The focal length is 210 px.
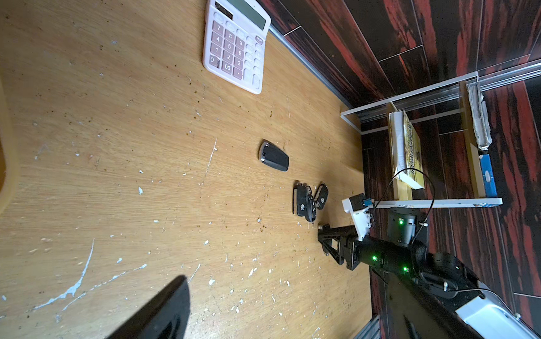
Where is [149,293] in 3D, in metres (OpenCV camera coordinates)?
(-0.139, 0.134, 0.255)

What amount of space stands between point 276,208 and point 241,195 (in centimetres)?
9.2

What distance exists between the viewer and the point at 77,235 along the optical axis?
0.218m

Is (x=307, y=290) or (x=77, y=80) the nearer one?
(x=77, y=80)

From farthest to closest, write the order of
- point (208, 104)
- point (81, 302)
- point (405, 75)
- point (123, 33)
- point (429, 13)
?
1. point (405, 75)
2. point (429, 13)
3. point (208, 104)
4. point (123, 33)
5. point (81, 302)

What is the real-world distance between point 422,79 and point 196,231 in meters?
0.775

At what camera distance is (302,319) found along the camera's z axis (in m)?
0.449

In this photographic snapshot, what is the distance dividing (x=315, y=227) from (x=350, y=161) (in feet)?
1.092

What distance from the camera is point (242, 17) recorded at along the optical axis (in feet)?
1.225

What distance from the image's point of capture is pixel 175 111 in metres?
0.299

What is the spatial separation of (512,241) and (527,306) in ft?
0.504

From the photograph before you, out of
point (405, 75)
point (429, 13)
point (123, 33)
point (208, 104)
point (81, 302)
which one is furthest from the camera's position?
point (405, 75)

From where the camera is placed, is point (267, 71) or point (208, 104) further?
point (267, 71)

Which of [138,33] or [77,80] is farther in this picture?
[138,33]

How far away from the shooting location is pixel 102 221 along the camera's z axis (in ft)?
0.761

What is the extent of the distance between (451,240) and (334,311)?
0.440 meters

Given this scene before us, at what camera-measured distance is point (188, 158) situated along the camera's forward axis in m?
0.306

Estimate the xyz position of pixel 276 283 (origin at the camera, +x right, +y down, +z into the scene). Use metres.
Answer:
(0.013, 0.206, 0.404)

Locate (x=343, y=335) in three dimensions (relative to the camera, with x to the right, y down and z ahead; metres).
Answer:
(0.204, 0.432, 0.569)

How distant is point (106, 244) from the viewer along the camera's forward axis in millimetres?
232

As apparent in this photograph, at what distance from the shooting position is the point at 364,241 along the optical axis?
17.44 inches

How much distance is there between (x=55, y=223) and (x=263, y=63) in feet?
1.203

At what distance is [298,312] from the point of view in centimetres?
44.4
